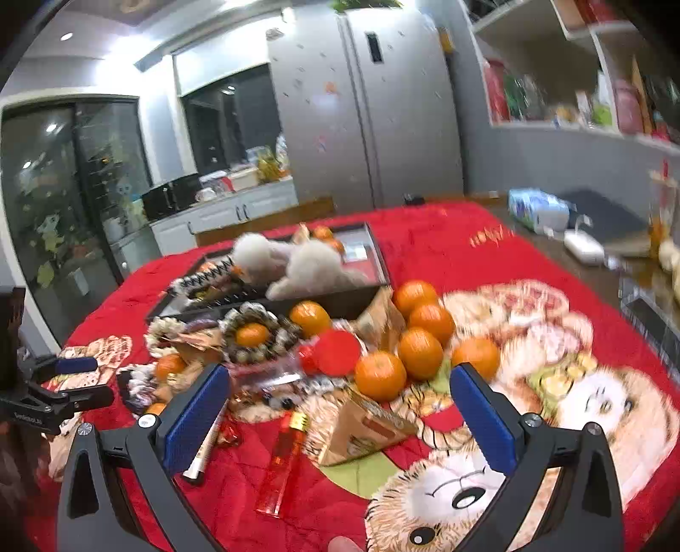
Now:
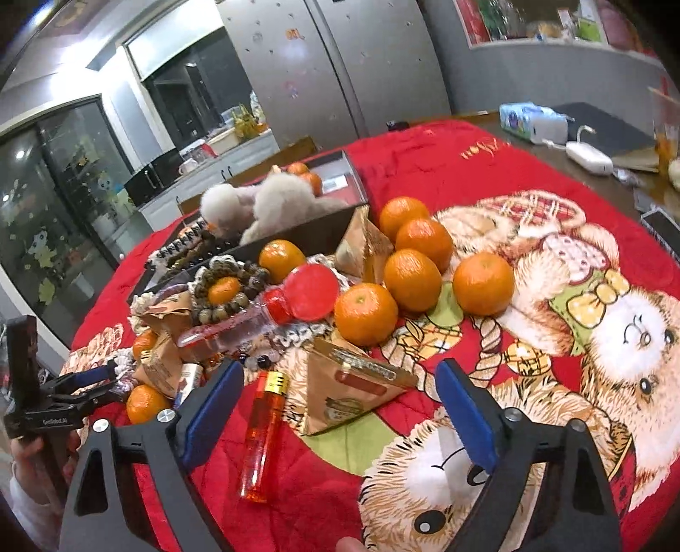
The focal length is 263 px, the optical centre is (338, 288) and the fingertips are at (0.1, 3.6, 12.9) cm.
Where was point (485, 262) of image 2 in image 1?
[479, 344]
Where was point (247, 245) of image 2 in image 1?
[278, 299]
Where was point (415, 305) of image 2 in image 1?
[420, 373]
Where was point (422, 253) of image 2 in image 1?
[431, 333]
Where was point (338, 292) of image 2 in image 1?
[359, 356]
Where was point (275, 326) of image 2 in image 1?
[303, 376]
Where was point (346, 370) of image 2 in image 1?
[369, 416]
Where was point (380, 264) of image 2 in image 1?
[394, 337]
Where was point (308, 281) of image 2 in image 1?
[336, 344]
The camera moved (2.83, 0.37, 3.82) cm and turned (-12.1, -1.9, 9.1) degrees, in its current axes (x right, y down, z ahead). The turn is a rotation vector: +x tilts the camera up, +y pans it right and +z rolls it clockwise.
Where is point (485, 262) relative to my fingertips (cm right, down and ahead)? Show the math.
Match in image 1: (479, 344)
Lens distortion: too large to triangulate
Depth by eye ≈ 13.3 cm
Right of the camera ≈ 8.4 cm
Down from the camera ≈ -1.5 cm
Offset = (right, down, depth) - fingertips = (8.4, -1.5, 13.3) - (0.1, 3.6, 12.9) = (8.3, -5.1, 0.4) cm
Between the fingers? no
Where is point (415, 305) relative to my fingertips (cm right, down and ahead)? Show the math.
Match in image 1: (420, 373)
Lens distortion: too large to triangulate
Depth by eye ≈ 15.0 cm
Right of the camera = (x - centre x) * depth / focal length = (415 - 338) * 15.0 / 263 = 4.4 cm
Down from the camera = (y - centre y) * depth / focal length = (305 - 288) * 15.0 / 263 = 1.0 cm
Offset = (right, down, depth) - fingertips = (4.4, 1.0, 15.0) - (0.1, 3.6, 12.9) = (4.3, -2.6, 2.1) cm
Between the fingers? no
